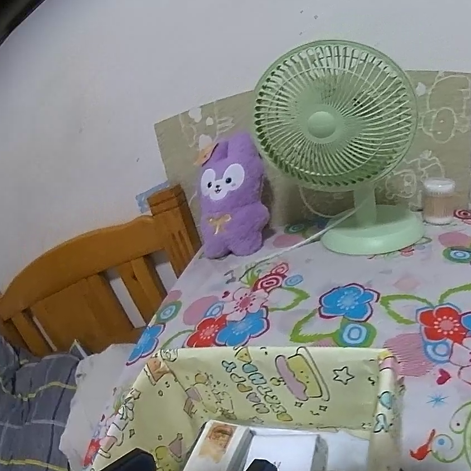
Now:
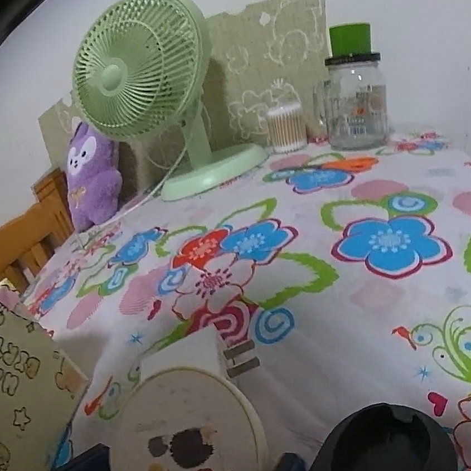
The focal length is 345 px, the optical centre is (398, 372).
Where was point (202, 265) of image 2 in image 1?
[460, 342]
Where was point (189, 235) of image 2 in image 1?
[415, 305]
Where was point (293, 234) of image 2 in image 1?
out of view
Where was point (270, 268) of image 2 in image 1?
out of view
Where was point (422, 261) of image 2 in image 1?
out of view
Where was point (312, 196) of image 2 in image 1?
out of view
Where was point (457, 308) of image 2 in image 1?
out of view
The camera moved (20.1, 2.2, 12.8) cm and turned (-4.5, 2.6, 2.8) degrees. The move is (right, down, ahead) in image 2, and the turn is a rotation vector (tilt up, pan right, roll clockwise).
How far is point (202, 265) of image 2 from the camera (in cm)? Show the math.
Same point in image 1: (460, 342)
Lens distortion: too large to triangulate
Estimated depth ≈ 22.8 cm
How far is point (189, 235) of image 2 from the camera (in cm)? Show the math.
Same point in image 1: (415, 305)
Lens distortion: too large to triangulate
Estimated depth ≈ 26.7 cm
